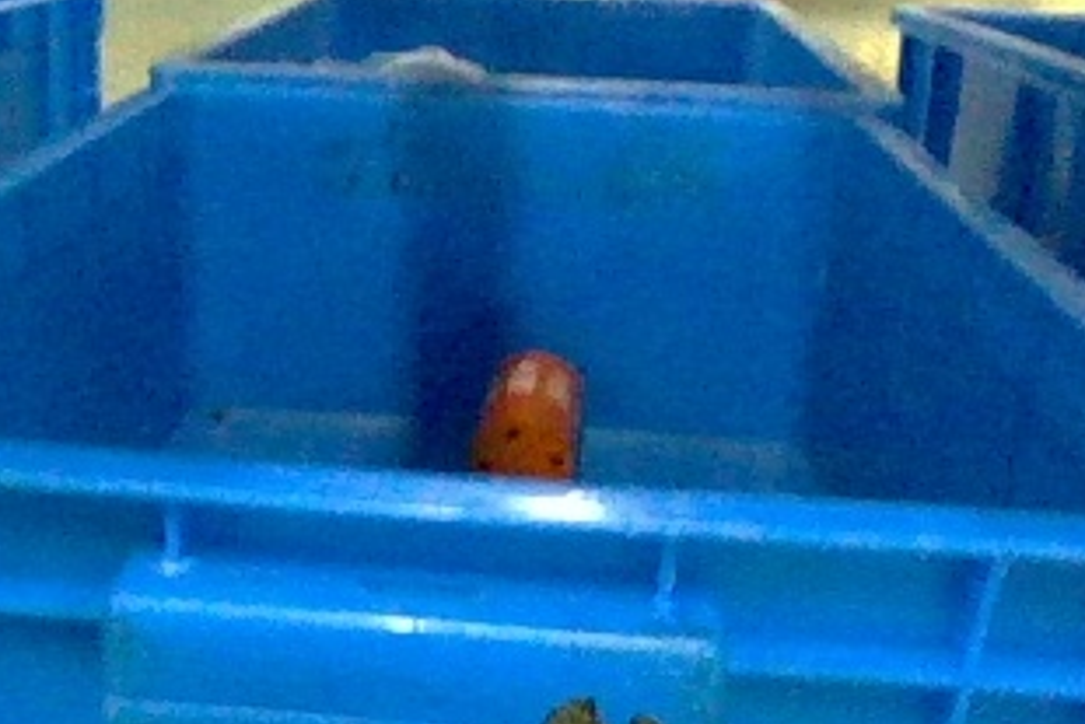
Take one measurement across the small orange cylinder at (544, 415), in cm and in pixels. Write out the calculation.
True size ≈ 4.5 cm
Edge pixels: (479, 411), (581, 418)
Apparent size = sqrt((581 - 479)^2 + (418 - 411)^2) = 102 px
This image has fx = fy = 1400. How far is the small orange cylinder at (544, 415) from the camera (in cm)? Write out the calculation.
Distance = focal length * true size / apparent size = 1400 * 4.5 / 102 = 61.8 cm
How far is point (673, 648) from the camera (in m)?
0.23
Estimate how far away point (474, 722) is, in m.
0.24
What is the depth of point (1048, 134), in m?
0.74
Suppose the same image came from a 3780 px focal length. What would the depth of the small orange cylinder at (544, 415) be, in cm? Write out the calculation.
Distance = focal length * true size / apparent size = 3780 * 4.5 / 102 = 166.8 cm
